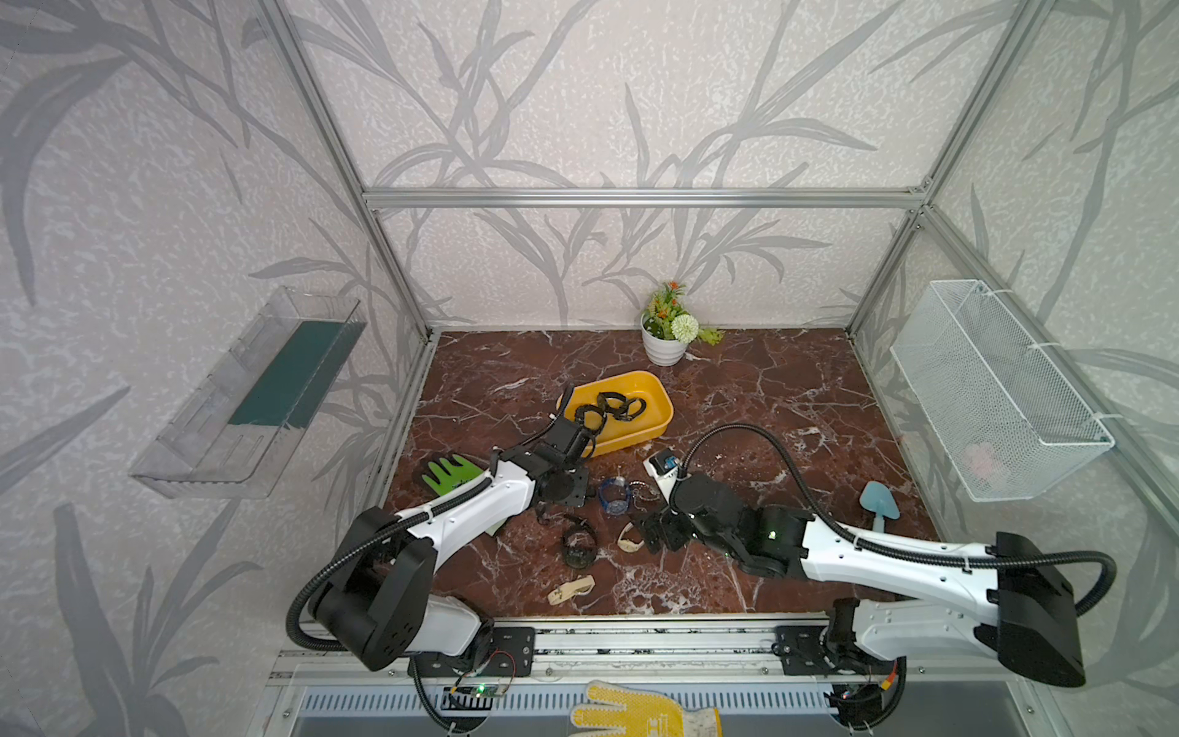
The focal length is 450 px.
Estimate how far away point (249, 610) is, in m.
0.689
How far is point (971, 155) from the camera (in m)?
0.865
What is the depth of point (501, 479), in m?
0.580
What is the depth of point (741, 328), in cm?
125.3
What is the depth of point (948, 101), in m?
0.837
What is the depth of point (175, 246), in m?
0.582
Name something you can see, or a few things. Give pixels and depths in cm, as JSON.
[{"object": "black chunky watch", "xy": [580, 551], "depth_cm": 80.9}, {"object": "potted artificial plant", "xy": [667, 328], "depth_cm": 104.0}, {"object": "yellow dotted work glove", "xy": [607, 710], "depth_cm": 69.6}, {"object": "cream flat strap watch", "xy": [580, 586], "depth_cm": 80.7}, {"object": "white wire basket", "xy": [1025, 440], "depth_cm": 61.3}, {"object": "blue translucent watch", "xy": [616, 496], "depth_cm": 93.7}]
